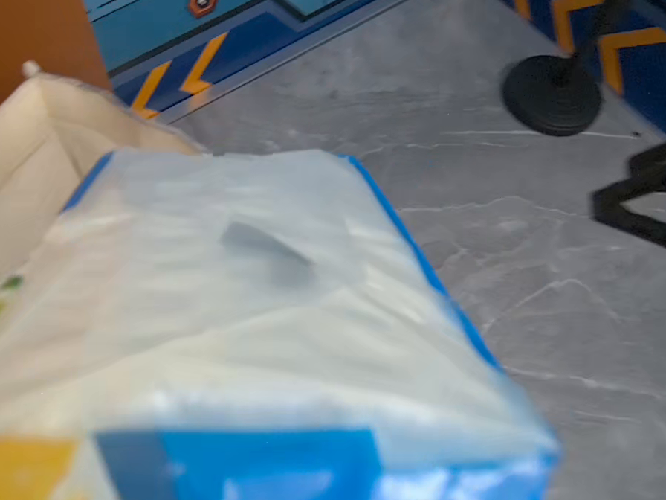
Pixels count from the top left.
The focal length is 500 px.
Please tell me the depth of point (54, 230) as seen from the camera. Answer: 7.9 centimetres
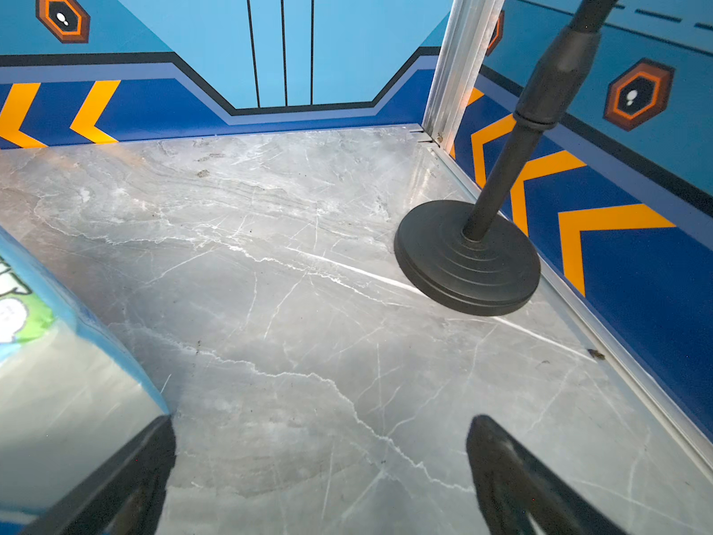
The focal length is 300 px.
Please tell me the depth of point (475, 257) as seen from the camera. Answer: 24.3 centimetres
